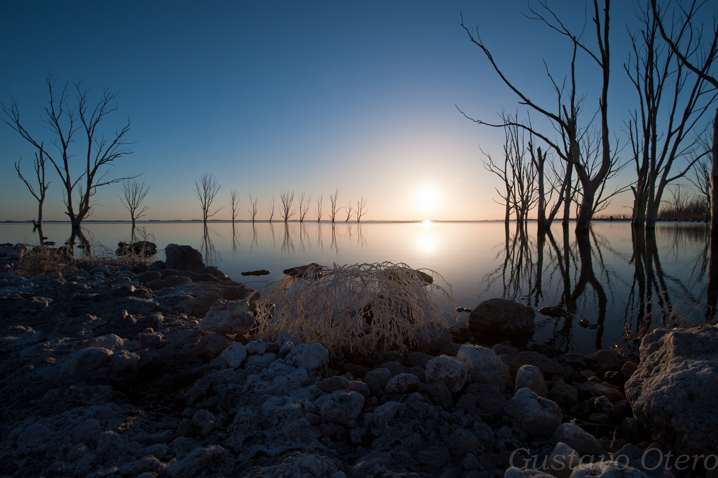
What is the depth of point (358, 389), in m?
2.086
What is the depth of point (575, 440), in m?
1.587
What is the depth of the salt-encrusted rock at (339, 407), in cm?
186.1
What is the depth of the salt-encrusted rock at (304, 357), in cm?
251.2
